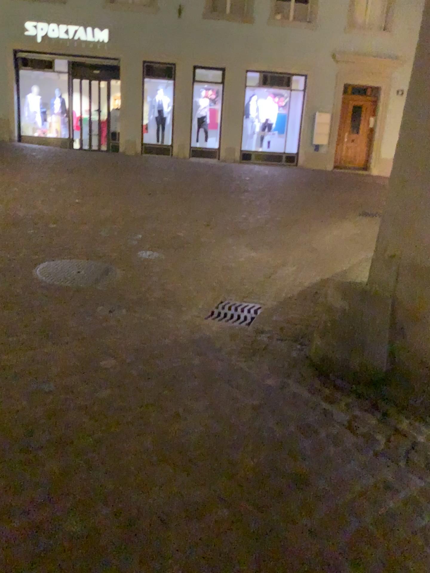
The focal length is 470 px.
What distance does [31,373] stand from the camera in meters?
2.50

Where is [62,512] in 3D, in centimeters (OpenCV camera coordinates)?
(-53, 81, 165)

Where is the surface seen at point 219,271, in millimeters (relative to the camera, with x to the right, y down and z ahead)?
(52, -92, 4664)

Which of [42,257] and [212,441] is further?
[42,257]

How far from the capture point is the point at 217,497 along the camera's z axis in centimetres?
181

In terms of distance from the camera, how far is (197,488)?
1844 mm

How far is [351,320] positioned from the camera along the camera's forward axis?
2746 mm

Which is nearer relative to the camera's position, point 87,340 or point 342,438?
point 342,438

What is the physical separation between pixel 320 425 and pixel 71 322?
176 cm

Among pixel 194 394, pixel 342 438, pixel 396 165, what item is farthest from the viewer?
pixel 396 165

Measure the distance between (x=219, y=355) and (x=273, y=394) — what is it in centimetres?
50

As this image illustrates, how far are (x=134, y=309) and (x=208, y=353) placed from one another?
843 millimetres

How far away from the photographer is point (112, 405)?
2301 millimetres

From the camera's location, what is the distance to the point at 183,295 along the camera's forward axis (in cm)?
396

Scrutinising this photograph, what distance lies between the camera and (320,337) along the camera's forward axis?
9.54 feet

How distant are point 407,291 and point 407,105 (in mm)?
1016

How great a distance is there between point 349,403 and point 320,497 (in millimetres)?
779

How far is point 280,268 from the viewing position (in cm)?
479

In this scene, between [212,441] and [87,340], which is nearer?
[212,441]

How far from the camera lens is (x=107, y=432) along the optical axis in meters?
2.10

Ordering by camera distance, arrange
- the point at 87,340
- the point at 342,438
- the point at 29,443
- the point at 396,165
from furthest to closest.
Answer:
1. the point at 87,340
2. the point at 396,165
3. the point at 342,438
4. the point at 29,443

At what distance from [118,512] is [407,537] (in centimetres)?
107

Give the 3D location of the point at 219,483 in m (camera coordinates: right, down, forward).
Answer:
(0.02, 0.81, 1.88)
